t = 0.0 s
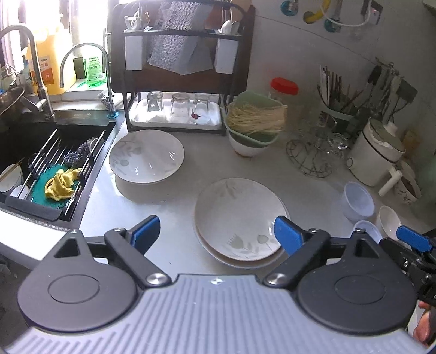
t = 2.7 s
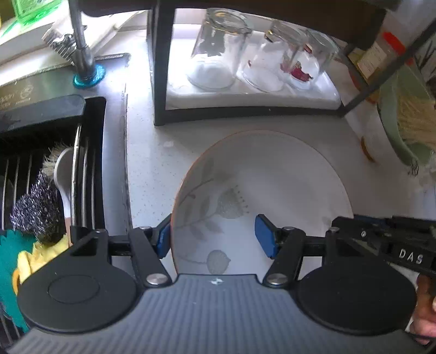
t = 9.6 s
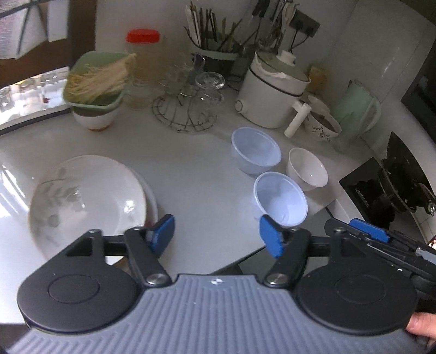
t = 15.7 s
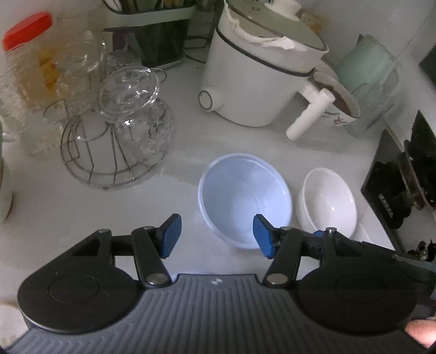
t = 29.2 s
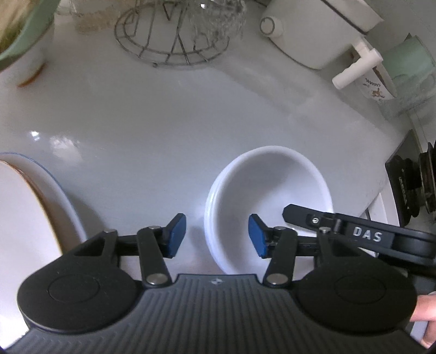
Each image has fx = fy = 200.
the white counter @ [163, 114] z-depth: 21 cm
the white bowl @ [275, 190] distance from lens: 19 cm
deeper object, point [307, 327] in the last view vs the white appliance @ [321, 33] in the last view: the white appliance @ [321, 33] in the last view
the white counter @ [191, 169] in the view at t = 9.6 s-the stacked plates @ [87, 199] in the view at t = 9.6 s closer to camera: the stacked plates
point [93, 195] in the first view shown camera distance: 40 cm
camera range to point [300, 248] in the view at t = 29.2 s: 9 cm
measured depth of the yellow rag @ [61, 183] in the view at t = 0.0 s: 44 cm
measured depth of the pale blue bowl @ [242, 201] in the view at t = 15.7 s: 28 cm
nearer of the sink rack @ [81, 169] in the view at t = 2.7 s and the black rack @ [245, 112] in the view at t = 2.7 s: the sink rack
